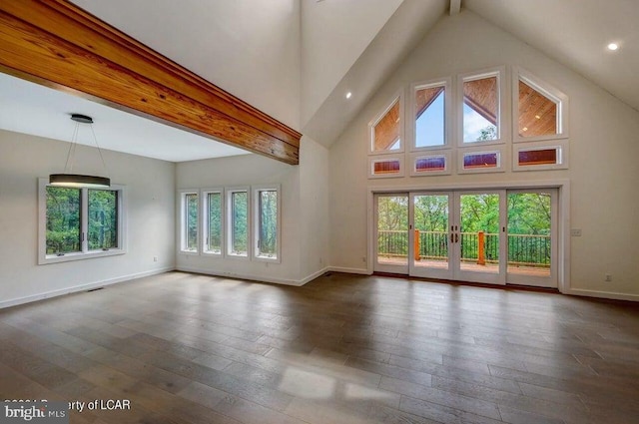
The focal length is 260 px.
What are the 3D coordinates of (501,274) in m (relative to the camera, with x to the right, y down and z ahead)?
(3.75, 1.30, 5.41)

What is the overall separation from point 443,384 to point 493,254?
13.7 ft

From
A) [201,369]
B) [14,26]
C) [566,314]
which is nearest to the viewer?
[14,26]

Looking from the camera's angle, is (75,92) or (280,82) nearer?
(75,92)

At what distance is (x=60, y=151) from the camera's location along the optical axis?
197 inches

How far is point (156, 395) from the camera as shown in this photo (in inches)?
85.5

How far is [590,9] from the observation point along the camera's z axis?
355 centimetres

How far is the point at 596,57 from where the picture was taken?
4.14 m

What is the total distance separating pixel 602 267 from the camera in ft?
15.5

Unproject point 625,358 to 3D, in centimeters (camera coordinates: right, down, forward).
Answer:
(316, 152, 271)

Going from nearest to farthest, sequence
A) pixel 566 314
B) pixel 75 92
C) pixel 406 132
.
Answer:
1. pixel 75 92
2. pixel 566 314
3. pixel 406 132

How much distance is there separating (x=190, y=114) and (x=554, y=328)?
523cm

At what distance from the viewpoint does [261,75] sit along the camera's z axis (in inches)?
161

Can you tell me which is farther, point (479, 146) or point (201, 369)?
point (479, 146)

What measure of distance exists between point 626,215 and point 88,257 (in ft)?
33.4

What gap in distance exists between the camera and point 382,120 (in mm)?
6434

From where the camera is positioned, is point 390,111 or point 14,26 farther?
point 390,111

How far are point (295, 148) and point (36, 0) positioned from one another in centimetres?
378

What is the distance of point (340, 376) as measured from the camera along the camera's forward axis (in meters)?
2.42

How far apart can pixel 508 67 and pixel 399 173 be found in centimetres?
294

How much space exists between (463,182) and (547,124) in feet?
5.96

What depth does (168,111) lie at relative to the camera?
2684mm

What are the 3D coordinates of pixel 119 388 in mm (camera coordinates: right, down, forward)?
(-1723, 1521, 2258)
